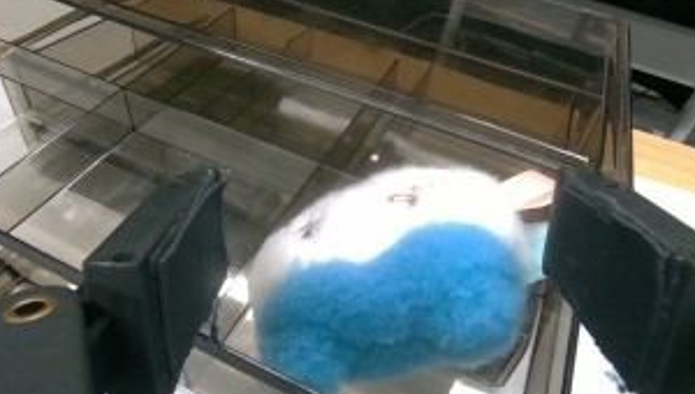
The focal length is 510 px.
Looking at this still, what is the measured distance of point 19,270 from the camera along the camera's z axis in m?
0.111

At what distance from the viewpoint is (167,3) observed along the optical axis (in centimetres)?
25.6

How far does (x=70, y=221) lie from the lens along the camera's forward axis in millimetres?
228

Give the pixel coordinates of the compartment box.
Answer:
(300, 98)

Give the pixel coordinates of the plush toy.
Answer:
(401, 272)

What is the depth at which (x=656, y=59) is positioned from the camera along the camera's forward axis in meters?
1.417

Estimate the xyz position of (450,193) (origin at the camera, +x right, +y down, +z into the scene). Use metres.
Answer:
(0.020, -0.001, 0.099)

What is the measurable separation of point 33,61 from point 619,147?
0.645 ft

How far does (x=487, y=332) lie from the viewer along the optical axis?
0.319 feet

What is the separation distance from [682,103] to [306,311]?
197.0 centimetres

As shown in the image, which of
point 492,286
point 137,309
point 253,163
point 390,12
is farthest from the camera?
point 390,12

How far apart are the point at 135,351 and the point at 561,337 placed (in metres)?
0.074

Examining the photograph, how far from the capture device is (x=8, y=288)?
0.111 m

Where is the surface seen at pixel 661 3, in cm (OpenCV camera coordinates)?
(92.1, -56.8, 145.8)

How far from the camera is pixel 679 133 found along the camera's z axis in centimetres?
148.7

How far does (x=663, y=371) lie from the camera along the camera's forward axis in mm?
64

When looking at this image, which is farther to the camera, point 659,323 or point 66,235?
point 66,235

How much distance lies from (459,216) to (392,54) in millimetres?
171

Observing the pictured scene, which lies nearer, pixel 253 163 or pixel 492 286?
pixel 492 286
